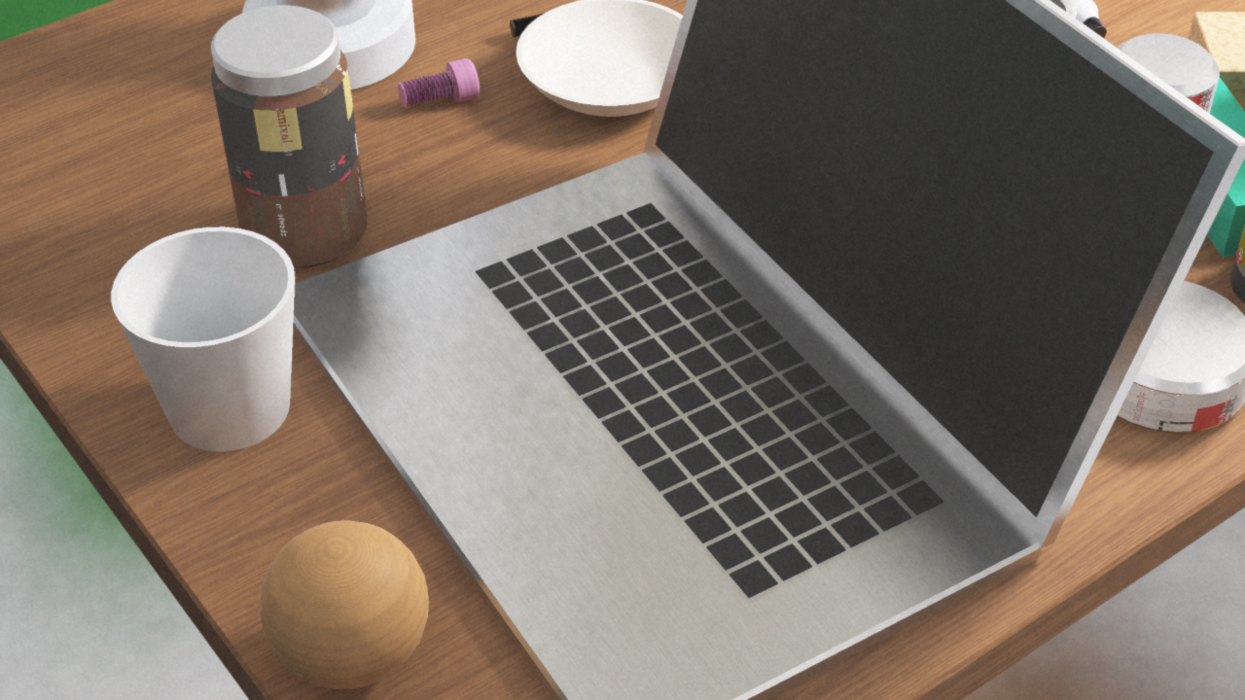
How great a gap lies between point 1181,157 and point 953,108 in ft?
0.435

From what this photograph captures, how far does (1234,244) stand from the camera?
3.378 feet

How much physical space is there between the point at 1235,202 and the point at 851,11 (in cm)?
24.9

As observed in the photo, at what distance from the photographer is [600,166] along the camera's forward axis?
1098mm

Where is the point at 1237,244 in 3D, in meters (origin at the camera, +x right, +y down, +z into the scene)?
(0.337, -0.058, 1.030)

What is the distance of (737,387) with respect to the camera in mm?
945

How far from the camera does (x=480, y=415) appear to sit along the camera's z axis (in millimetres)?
933

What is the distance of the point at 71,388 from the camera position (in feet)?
3.171

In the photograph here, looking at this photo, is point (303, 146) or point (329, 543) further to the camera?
point (303, 146)

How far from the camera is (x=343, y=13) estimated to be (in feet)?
3.733

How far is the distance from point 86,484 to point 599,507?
1121 mm

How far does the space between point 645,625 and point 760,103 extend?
305 millimetres

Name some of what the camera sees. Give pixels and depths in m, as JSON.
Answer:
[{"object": "ball", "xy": [343, 605], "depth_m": 0.780}, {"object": "cup", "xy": [208, 305], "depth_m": 0.950}]

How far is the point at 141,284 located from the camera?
91.8 centimetres

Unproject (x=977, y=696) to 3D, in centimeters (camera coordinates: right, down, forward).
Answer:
(31.7, 31.0, 168.2)

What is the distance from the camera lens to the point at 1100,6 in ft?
3.990

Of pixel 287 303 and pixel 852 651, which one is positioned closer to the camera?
pixel 852 651

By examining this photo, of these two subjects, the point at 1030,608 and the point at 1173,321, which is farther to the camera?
the point at 1173,321
